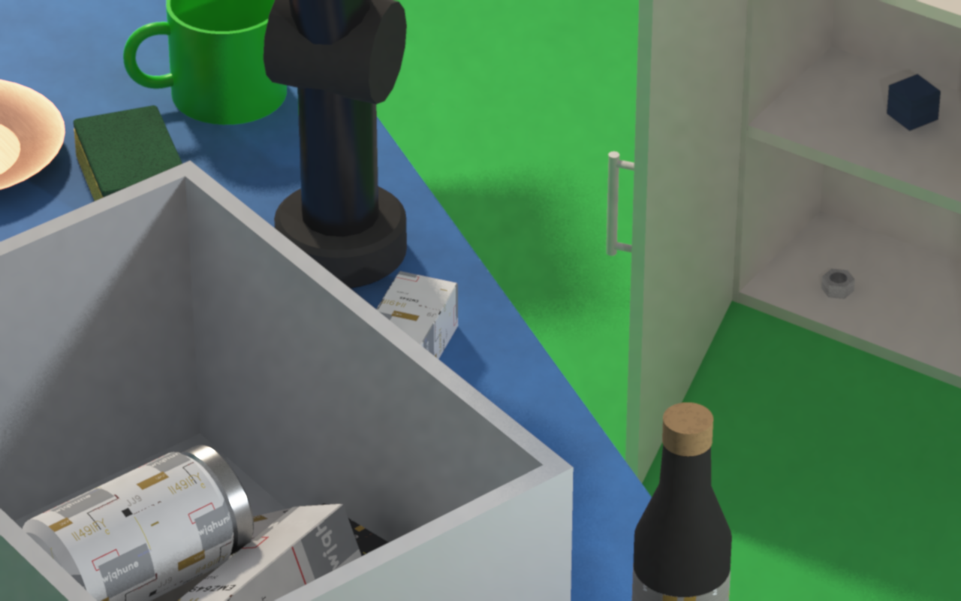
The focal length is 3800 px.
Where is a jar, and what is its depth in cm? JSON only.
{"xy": [149, 527], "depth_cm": 225.7}
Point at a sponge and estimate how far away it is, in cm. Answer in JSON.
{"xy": [123, 149], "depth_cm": 283.6}
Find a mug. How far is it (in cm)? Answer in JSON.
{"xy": [212, 60], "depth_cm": 288.6}
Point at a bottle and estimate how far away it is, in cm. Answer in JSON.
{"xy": [683, 518], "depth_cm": 229.2}
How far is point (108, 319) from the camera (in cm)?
250.8
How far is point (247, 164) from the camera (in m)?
2.879
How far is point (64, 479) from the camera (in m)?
2.556
